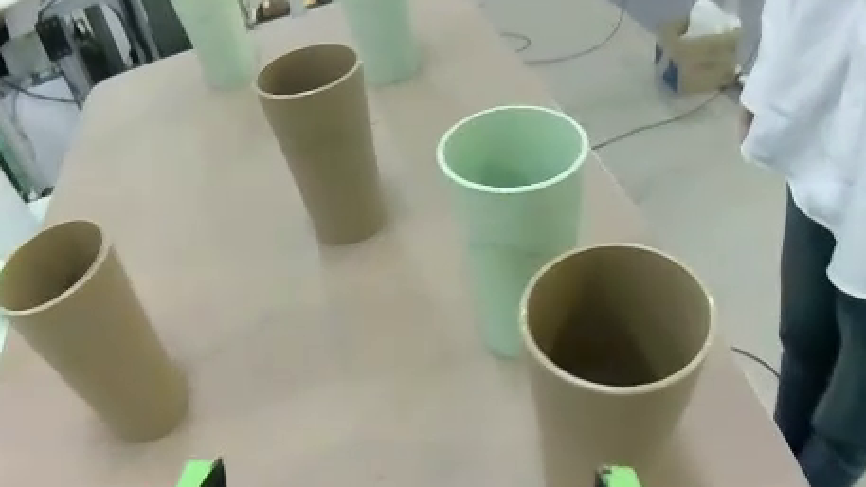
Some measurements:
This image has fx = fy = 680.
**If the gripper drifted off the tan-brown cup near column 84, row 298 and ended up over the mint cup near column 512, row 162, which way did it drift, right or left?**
right

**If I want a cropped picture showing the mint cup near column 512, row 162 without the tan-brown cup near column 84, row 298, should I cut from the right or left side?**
left

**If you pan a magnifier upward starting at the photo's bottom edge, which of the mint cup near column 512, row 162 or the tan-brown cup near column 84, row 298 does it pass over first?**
the tan-brown cup

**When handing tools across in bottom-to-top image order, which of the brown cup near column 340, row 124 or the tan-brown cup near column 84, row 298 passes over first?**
the tan-brown cup

